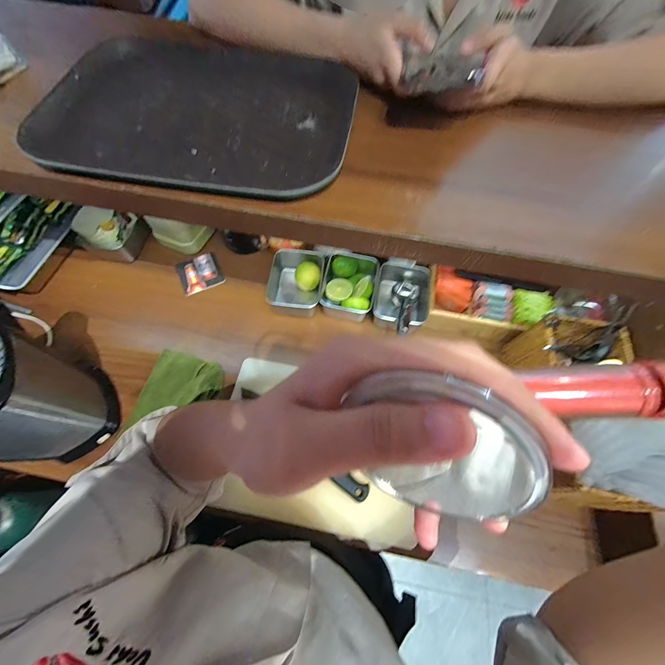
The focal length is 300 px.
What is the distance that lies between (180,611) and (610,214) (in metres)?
0.55

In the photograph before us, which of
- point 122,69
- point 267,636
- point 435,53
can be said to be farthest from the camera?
point 435,53

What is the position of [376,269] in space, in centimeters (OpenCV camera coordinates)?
(9.2, -13.2, 62.9)

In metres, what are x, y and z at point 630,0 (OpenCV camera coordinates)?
(0.361, -0.402, 0.364)

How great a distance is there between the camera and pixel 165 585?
21.7cm

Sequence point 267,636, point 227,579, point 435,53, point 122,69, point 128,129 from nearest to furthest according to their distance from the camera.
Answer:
point 267,636, point 227,579, point 128,129, point 122,69, point 435,53

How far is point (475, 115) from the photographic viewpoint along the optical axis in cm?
39.1

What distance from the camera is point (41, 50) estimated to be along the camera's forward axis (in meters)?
0.41

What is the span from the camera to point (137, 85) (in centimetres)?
37.5

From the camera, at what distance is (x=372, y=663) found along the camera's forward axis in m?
0.22

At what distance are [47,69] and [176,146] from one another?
0.932ft

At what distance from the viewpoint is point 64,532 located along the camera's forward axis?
202mm

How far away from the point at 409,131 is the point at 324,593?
1.657 ft

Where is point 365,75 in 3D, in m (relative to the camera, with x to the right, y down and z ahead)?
(0.041, -0.321, 0.374)

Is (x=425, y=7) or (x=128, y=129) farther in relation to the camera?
(x=425, y=7)

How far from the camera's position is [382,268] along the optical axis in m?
0.62

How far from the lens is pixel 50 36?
42.1 cm

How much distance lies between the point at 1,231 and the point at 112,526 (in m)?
0.70

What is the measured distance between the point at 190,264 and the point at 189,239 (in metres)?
0.05

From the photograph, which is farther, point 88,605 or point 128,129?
point 128,129

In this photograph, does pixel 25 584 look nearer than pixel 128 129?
Yes

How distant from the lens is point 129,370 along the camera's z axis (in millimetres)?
567

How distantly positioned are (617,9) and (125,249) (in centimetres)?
88.8
